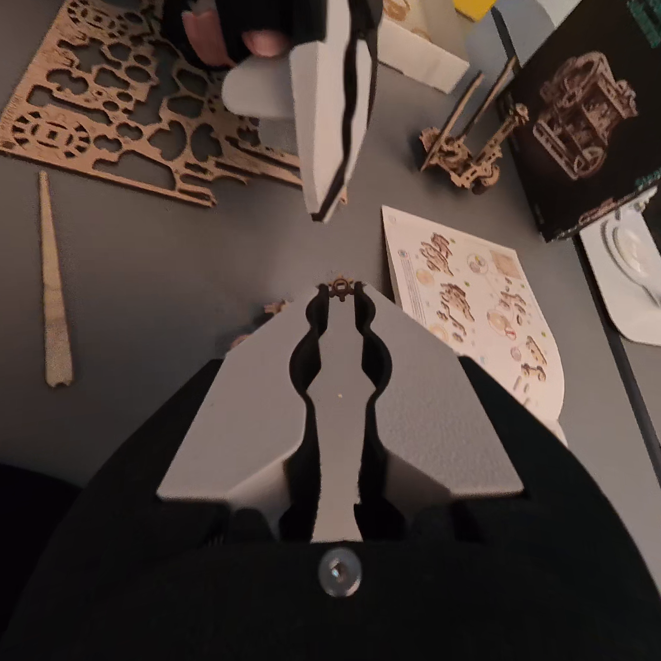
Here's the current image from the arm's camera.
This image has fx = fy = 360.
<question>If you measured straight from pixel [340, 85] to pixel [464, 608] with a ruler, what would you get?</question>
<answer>Roughly 179 mm</answer>
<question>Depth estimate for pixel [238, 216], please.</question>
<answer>Roughly 216 mm</answer>
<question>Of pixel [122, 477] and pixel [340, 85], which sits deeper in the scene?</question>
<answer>Pixel [340, 85]</answer>
